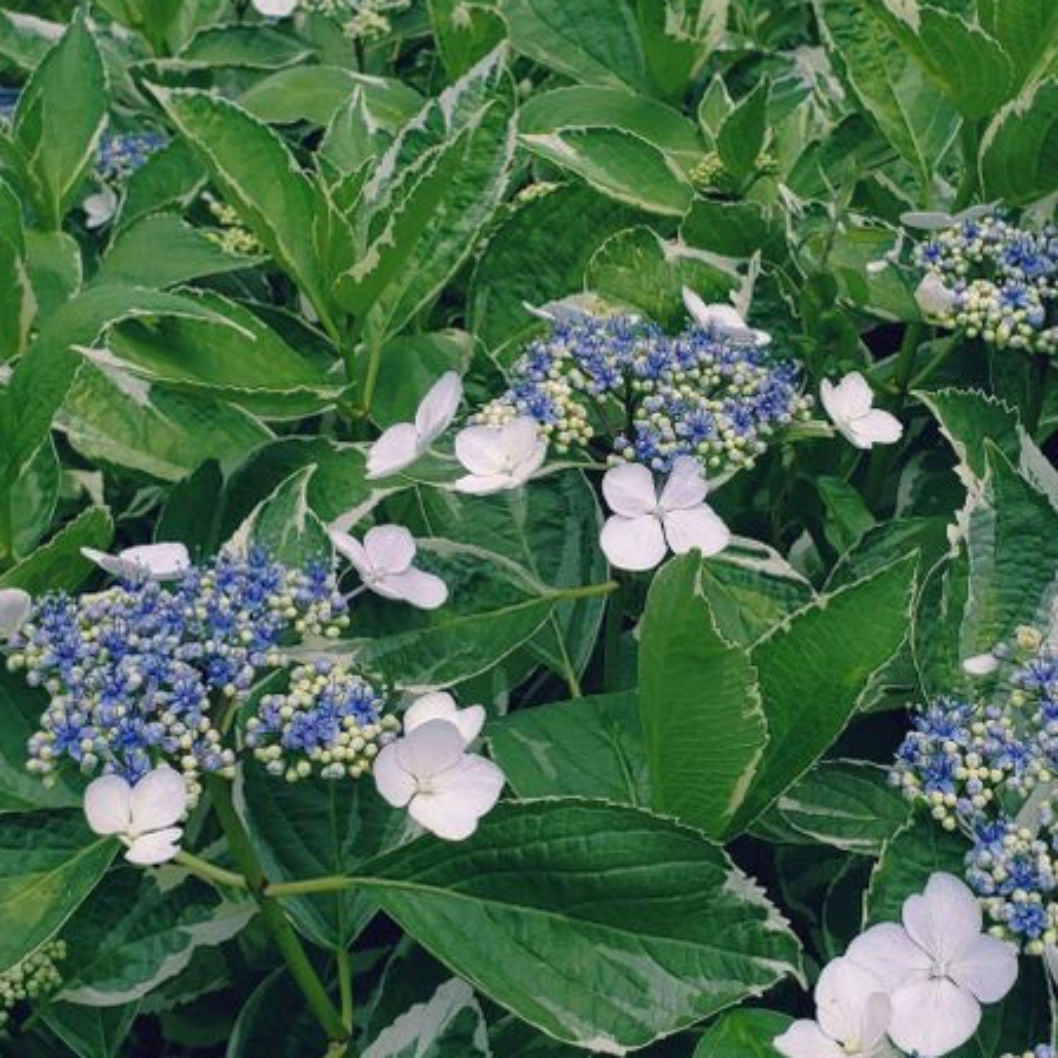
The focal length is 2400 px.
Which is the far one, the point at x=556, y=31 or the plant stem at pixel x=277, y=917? the point at x=556, y=31
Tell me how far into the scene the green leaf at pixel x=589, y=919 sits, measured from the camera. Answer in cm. 60.2 cm
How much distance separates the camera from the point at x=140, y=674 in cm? 61.7 cm
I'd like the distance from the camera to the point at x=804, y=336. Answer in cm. 78.8 cm
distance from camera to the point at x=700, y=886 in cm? 59.2 cm
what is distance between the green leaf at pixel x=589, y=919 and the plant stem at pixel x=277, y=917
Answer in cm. 8.5 cm
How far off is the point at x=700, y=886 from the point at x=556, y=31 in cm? 43.7 cm
